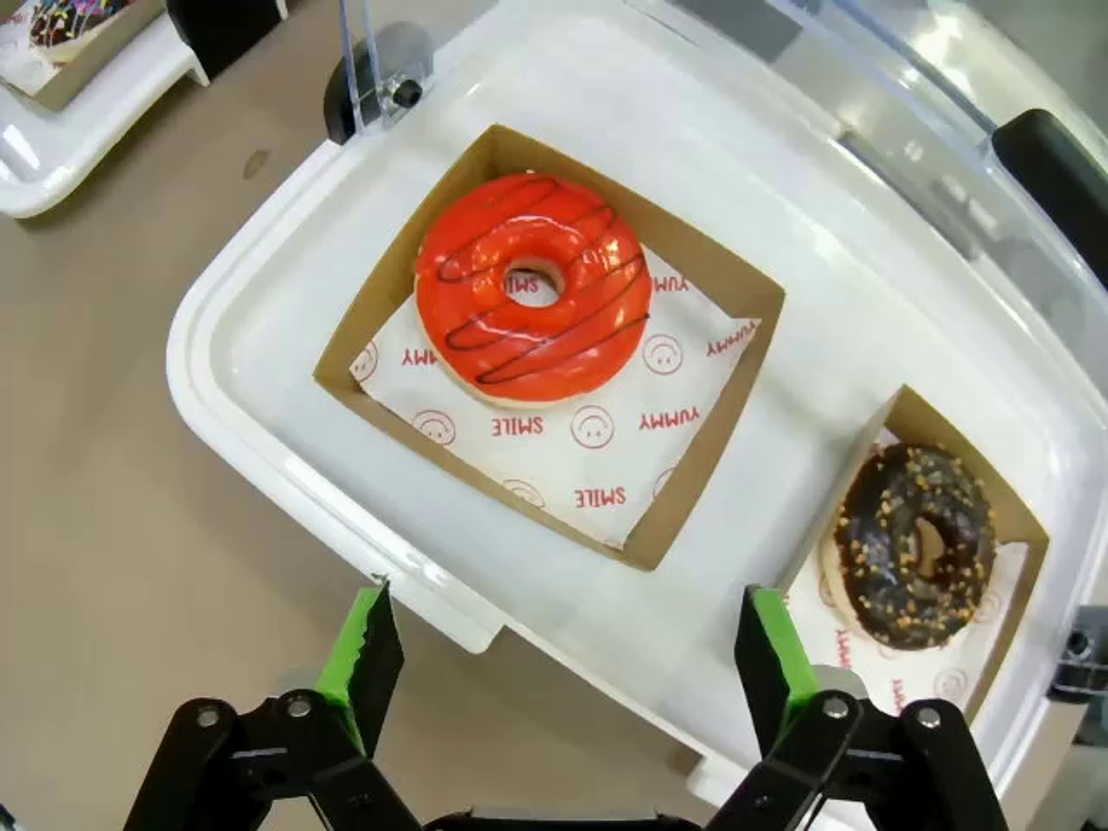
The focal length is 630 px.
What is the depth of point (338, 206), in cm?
24.0
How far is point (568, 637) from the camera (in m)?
0.23
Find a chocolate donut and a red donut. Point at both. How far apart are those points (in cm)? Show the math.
Chocolate donut: pixel (909, 598), depth ≈ 22.3 cm
Red donut: pixel (521, 355), depth ≈ 22.2 cm
Difference across the image ≈ 18.4 cm
Depth difference = 22.3 − 22.2 = 0.1 cm
Distance = √(difference across the image² + depth difference²) = √(18.4² + 0.1²) = 18.4 cm
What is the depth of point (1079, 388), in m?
0.29
